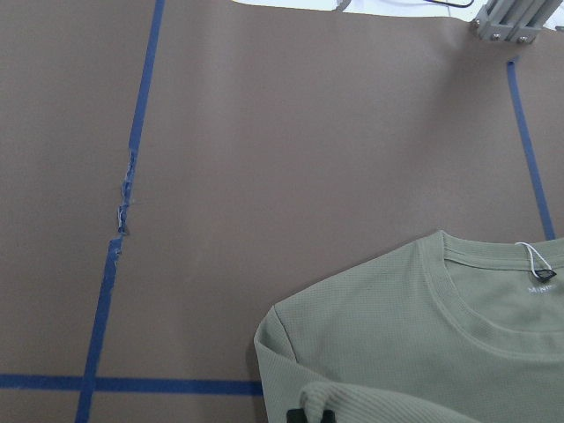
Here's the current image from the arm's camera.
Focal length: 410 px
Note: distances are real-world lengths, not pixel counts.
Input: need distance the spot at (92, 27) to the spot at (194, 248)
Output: 27.5 cm
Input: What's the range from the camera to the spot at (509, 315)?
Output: 35.3 cm
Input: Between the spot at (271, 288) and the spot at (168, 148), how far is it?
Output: 16.6 cm
